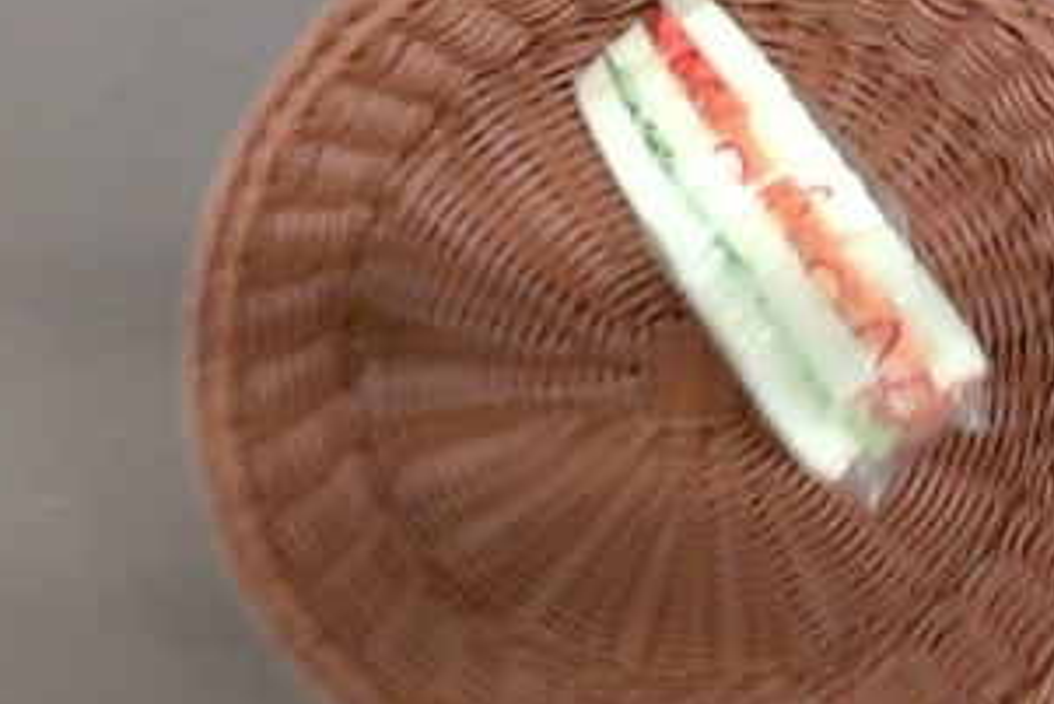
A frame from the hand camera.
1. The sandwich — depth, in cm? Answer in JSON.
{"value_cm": 33.5}
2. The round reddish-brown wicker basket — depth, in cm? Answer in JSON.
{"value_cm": 43.2}
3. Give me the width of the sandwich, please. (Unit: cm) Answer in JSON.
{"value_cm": 5.2}
